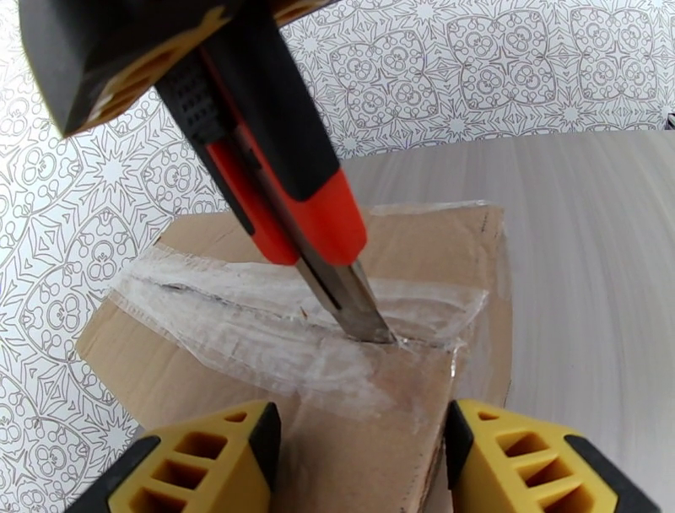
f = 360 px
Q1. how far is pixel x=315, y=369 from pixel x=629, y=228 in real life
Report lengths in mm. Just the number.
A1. 352

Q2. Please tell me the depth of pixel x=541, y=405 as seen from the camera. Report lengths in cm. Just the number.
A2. 20.8

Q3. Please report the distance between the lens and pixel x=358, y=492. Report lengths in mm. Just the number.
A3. 75

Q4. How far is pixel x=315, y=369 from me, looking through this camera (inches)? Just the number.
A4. 4.2

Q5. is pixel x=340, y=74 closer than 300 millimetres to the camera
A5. No.

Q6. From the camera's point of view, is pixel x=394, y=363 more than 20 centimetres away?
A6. No.

